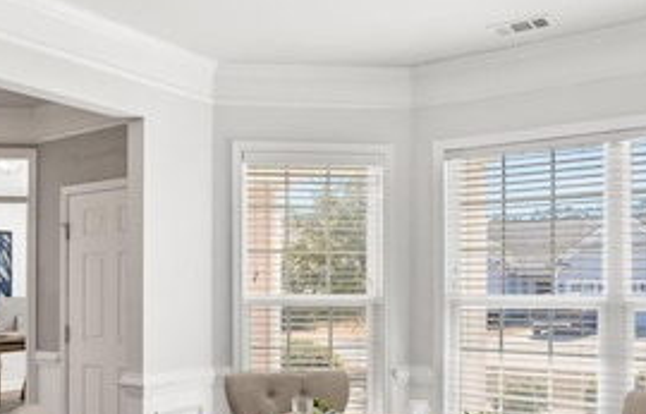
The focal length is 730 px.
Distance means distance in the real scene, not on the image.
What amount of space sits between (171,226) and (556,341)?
7.27 ft

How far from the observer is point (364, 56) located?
4556 mm

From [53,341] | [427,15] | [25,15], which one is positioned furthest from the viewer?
[53,341]

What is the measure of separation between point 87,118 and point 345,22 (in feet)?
6.32

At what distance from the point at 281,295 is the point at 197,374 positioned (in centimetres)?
70

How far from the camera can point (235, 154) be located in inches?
178

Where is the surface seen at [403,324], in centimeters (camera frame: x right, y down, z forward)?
(46, 73, 461)

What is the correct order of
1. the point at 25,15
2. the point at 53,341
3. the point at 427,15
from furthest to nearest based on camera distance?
the point at 53,341 > the point at 427,15 > the point at 25,15

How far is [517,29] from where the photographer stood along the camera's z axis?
4.28 m

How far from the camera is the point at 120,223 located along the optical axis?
4.70 m

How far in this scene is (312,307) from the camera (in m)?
4.47

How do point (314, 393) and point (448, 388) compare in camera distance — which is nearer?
point (314, 393)

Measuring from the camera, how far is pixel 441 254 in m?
4.60

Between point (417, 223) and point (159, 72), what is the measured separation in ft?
5.90

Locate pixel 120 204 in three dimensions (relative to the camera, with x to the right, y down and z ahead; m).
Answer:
(-1.34, -0.02, 4.71)

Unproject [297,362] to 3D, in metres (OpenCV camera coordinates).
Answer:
(-0.16, 0.94, 4.39)

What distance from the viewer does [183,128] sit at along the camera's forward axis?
4.33 meters

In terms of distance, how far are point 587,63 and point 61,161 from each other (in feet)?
10.8

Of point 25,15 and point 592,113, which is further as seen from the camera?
point 592,113

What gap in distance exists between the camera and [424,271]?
4639 mm

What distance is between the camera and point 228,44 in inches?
166

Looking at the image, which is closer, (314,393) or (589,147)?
(314,393)

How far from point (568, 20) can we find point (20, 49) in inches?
107
